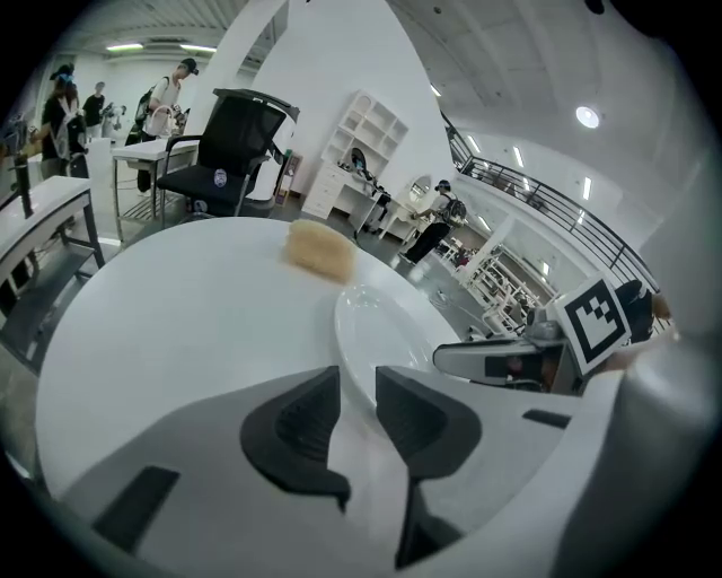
[request] Can you tell me whether the spot at pixel (360, 316) or the spot at pixel (414, 196) is closer to the camera?
[reply] the spot at pixel (360, 316)
[request] Can you tell me whether the spot at pixel (364, 136) or the spot at pixel (499, 360) is closer to the camera?
[reply] the spot at pixel (499, 360)
[request] Can you tell me whether the spot at pixel (295, 146) or the spot at pixel (255, 202) is closer to the camera?
[reply] the spot at pixel (255, 202)
[request] Please compute the straight-line distance between the spot at pixel (414, 196) and the spot at pixel (499, 360).
[reply] 3.71 m
